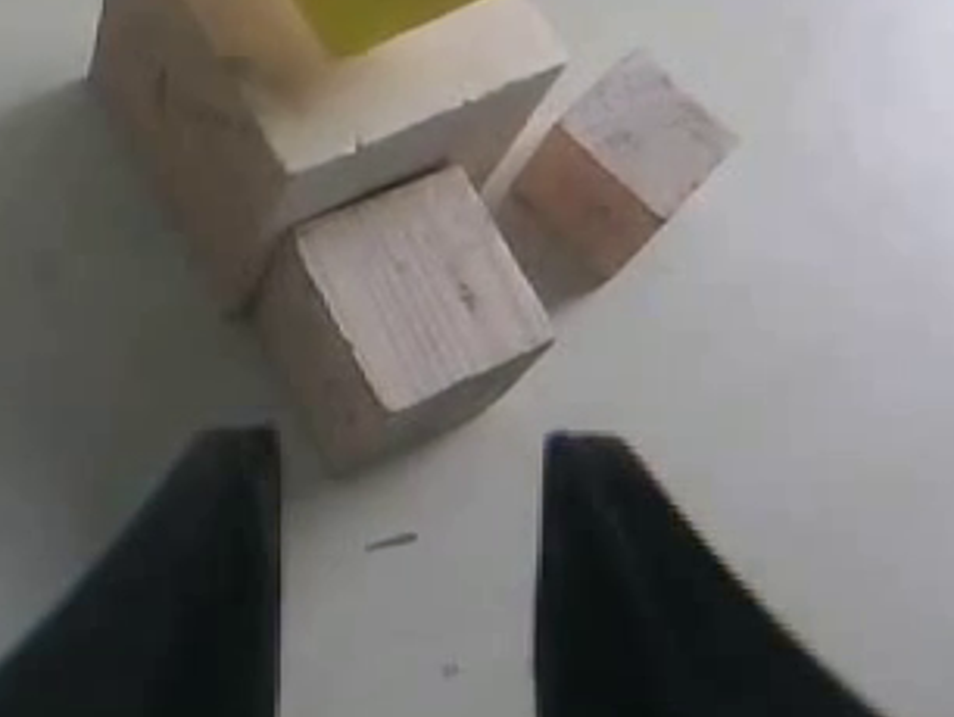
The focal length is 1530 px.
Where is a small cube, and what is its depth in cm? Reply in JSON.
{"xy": [400, 316], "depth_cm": 35.8}
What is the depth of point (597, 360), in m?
0.423
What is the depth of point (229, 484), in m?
0.103
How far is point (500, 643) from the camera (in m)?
0.377
